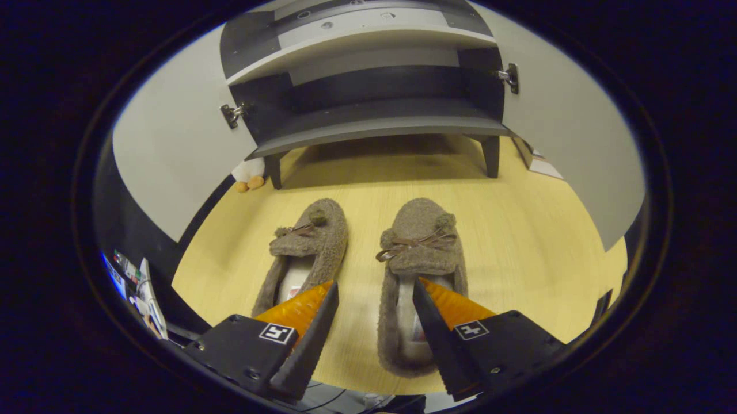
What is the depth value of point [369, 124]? Roughly 26cm from the viewpoint.
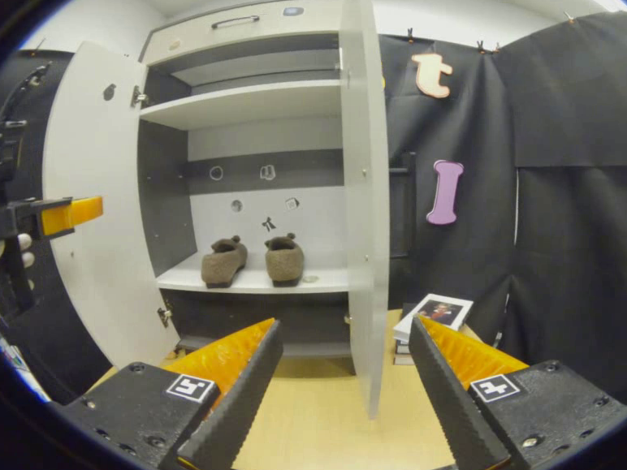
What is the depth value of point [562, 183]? Roughly 63cm from the viewpoint.
